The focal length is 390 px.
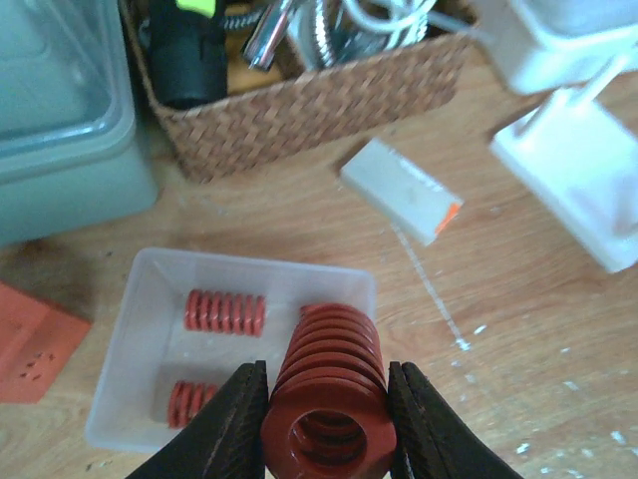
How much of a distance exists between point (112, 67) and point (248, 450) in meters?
0.235

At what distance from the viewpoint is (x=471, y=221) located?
341 millimetres

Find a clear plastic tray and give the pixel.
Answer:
[139, 299]

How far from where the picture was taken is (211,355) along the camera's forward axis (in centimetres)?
27.9

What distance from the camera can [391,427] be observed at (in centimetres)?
8.1

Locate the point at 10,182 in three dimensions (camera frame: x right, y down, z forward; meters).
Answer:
(-0.183, -0.036, 0.222)

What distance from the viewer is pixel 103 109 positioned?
21.5 cm

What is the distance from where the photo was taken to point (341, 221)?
13.04 inches

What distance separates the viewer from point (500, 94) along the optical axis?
0.403 m

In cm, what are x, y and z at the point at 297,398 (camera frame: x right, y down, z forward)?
(-0.6, 3.2, 8.0)

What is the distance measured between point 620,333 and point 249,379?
1.132ft

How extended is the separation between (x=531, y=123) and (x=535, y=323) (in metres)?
0.172

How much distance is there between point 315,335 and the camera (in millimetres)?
102

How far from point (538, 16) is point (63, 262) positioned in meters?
0.450

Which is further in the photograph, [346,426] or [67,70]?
[67,70]

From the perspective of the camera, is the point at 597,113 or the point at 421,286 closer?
the point at 421,286

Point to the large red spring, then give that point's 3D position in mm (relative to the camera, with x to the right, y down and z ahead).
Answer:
(330,388), at (1, 30, 80)

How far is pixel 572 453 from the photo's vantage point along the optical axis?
0.272 m

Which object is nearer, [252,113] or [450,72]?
[252,113]
